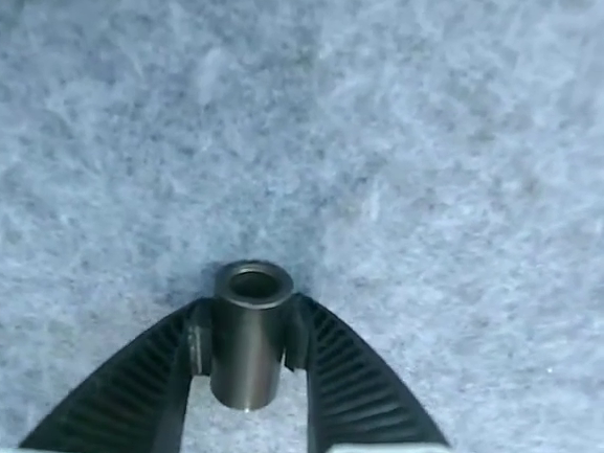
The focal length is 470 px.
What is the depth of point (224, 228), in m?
0.113
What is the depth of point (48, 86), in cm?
9.9
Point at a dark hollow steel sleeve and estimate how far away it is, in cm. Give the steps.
Pixel: (246, 367)
Edges: (241, 409), (256, 260)
Size in pixels = sqrt((256 - 241)^2 + (409 - 260)^2) = 150 px
True size: about 3.8 cm
Distance from the camera = focal length * true size / size in pixels = 470 * 3.8 / 150 = 11.9 cm
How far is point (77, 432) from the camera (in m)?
0.082
